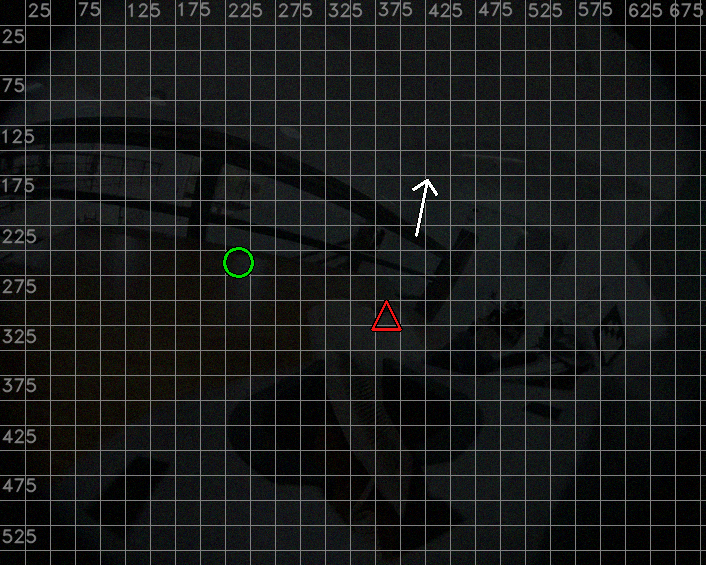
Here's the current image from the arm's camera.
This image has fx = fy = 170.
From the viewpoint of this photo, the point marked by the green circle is 0.341 metres away.
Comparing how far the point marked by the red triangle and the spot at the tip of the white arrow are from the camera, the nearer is the point marked by the red triangle.
